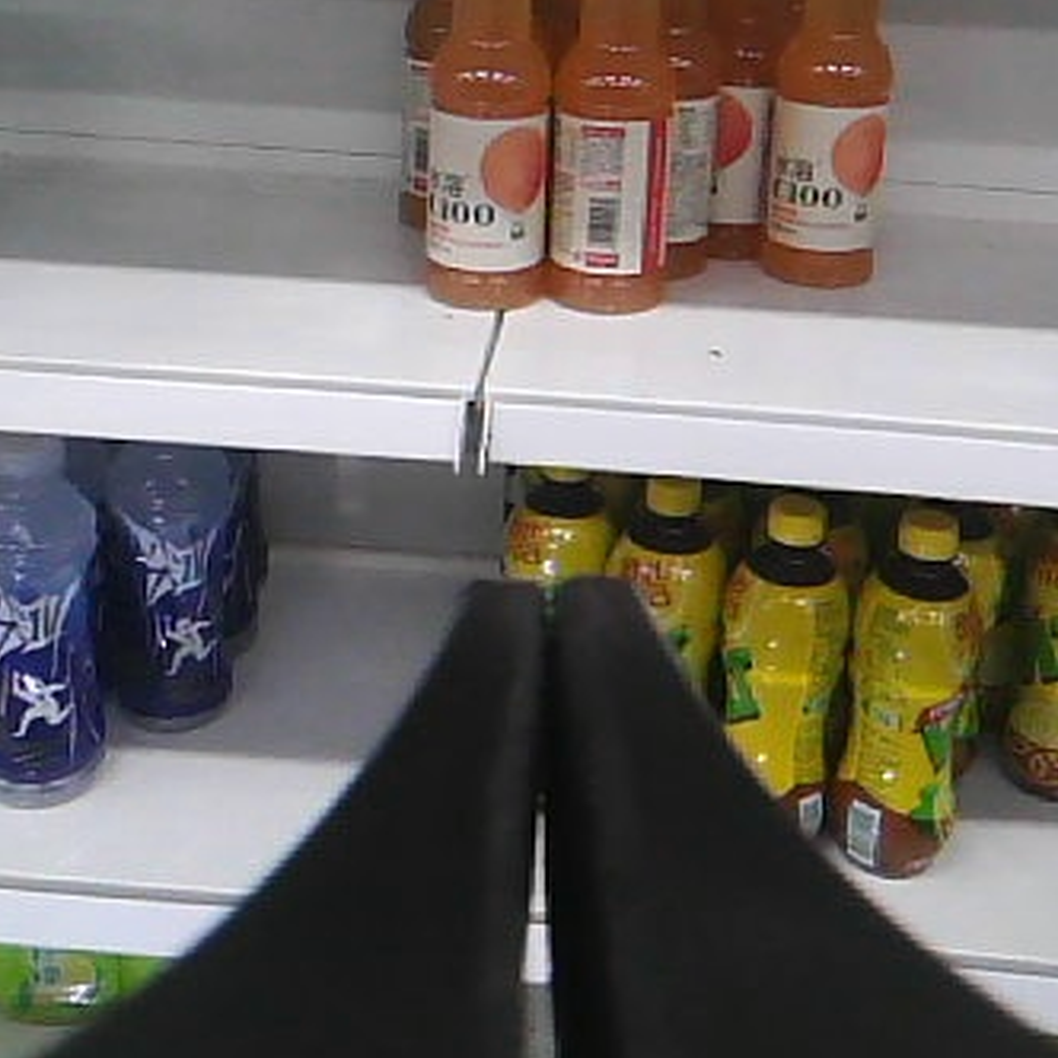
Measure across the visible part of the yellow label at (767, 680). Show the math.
Real size ≈ 5.9 cm
Opposite edges: (724, 675), (834, 690)
Apparent size = √((834 − 724)² + (690 − 675)²) = 111 px
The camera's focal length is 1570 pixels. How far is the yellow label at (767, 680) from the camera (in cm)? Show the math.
Distance from the camera = focal length × real size ÷ apparent size = 1570 × 5.9 ÷ 111 = 83.5 cm
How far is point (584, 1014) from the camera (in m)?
0.09
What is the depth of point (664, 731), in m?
0.09
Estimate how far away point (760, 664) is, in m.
0.84
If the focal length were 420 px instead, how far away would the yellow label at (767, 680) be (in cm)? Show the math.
Distance from the camera = focal length × real size ÷ apparent size = 420 × 5.9 ÷ 111 = 22.3 cm
